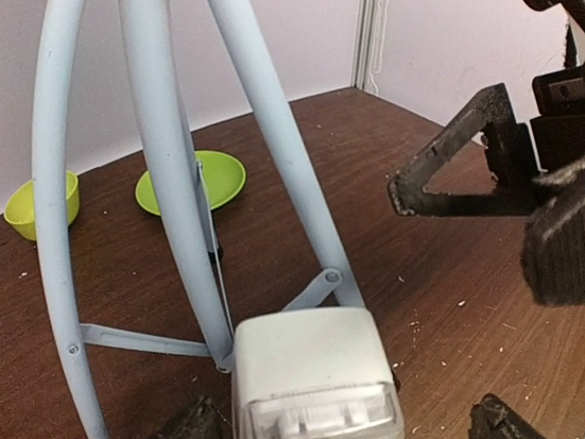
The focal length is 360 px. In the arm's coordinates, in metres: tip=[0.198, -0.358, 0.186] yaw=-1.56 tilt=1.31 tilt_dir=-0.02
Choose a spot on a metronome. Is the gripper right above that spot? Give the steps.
Metronome: at (313, 392)
Spot straight below the gripper: (346, 417)
Error right in the picture ≈ -0.010 m
Error up in the picture ≈ -0.003 m
Picture right, in the arm's axes = (cos(yaw), sin(yaw)) = (cos(-1.56), sin(-1.56)) = (0.011, -1.000)
Picture up, in the arm's axes = (-sin(yaw), cos(yaw)) = (1.000, 0.011)
Move = error right × picture right + error up × picture up = -0.010 × (0.011, -1.000) + (-0.003) × (1.000, 0.011) = (-0.003, 0.010) m
Target = tip + move = (0.198, -0.358) + (-0.003, 0.010) = (0.195, -0.348) m
Distance to move = √((-0.003)² + 0.010²) = 0.010 m
Lined up (within 0.02 m)? 0.010 < 0.02, so yes
